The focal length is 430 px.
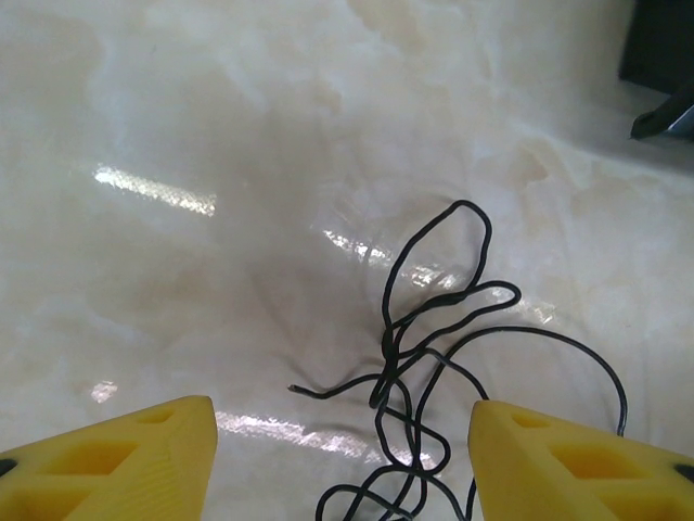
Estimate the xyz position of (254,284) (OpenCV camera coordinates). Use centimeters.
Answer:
(-2.5, 0.6, 12.5)

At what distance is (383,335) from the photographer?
133mm

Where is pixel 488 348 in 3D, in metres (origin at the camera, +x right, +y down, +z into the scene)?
(0.049, 0.028, 0.140)

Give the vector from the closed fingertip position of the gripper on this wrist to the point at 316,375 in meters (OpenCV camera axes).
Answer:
(-0.008, 0.000, 0.038)

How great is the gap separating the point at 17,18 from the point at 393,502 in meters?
0.176

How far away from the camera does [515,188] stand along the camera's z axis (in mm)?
135

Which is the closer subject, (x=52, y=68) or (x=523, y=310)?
(x=52, y=68)

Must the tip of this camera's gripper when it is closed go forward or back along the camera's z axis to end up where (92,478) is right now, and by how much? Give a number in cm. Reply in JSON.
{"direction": "back", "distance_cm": 3.3}

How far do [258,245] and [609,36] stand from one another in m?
0.128

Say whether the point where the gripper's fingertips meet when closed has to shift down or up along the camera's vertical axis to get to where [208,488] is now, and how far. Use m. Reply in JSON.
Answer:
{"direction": "down", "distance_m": 0.035}

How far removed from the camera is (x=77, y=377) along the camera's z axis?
12.0 centimetres

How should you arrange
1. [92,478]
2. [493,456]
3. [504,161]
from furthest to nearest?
[504,161], [493,456], [92,478]

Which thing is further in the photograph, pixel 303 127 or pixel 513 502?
pixel 303 127

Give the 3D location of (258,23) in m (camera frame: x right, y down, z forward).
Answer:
(-0.022, -0.066, 0.116)

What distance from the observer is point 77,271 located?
0.116 m

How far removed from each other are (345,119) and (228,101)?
0.033 metres

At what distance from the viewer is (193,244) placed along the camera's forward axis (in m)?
0.121

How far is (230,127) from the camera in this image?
0.389ft

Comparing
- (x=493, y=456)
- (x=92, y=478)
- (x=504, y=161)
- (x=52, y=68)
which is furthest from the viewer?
(x=504, y=161)

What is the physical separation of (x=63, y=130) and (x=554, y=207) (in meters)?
0.146

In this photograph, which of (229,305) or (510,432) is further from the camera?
(229,305)

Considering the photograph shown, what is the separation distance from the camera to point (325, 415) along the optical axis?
5.25 inches

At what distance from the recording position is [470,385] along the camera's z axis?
0.141 meters

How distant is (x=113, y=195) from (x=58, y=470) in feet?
0.242

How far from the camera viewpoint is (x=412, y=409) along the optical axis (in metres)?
0.138

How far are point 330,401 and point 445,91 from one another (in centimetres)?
10.0

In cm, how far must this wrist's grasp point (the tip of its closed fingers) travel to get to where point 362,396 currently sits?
4.2
